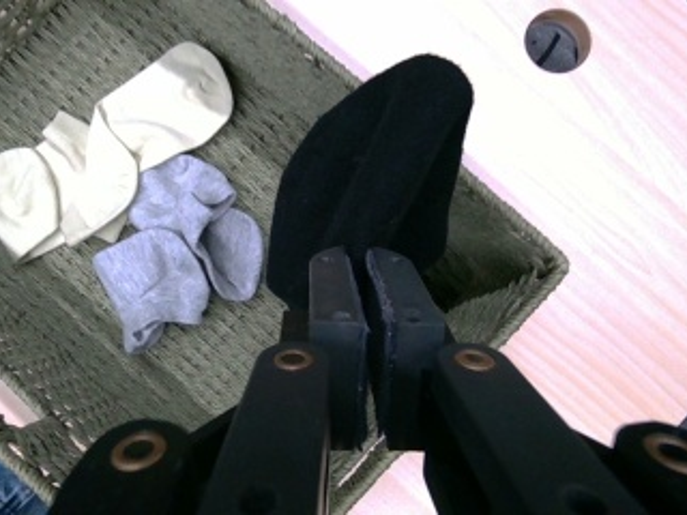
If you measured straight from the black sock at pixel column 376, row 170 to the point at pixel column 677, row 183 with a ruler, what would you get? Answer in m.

0.329 m

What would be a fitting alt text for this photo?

A robotic gripper holds a dark piece of clothing above a woven container with other small garments inside.

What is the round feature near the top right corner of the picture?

It is a round hole in the pale surface with something grey inside it.

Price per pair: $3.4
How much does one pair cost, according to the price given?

One pair costs $3.4.

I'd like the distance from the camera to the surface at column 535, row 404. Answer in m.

0.063 m

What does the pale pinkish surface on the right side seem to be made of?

Wood or wood-look laminate

